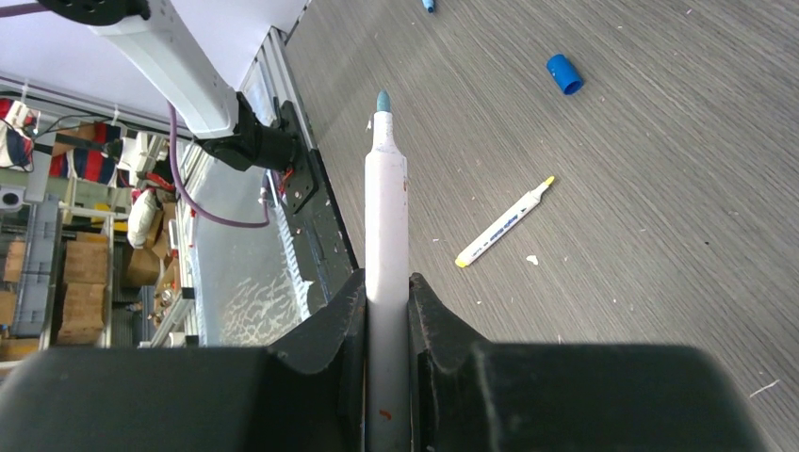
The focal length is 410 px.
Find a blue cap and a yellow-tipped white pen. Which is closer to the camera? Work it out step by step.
Blue cap: at (563, 74), depth ≈ 31.2 cm
Yellow-tipped white pen: at (503, 223), depth ≈ 34.4 cm
Comparison: 31.2 < 34.4
Closer to the camera: blue cap
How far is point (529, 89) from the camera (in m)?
0.349
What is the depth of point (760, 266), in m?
0.225
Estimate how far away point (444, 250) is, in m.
0.395
